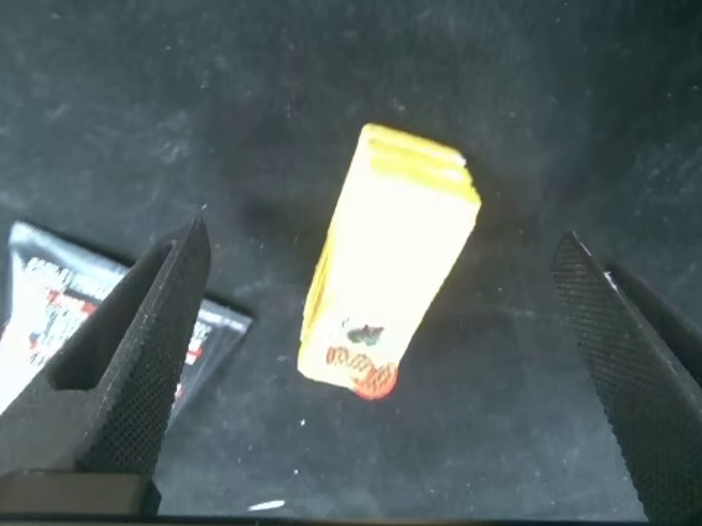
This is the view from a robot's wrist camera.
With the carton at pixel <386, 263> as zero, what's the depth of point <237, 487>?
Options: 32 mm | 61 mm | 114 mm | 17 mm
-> 114 mm
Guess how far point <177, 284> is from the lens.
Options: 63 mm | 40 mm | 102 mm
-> 102 mm
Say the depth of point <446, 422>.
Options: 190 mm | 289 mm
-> 190 mm
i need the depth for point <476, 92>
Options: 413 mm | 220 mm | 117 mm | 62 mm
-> 117 mm
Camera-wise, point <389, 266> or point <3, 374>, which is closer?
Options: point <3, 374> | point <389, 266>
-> point <389, 266>
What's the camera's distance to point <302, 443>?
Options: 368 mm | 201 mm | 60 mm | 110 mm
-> 201 mm
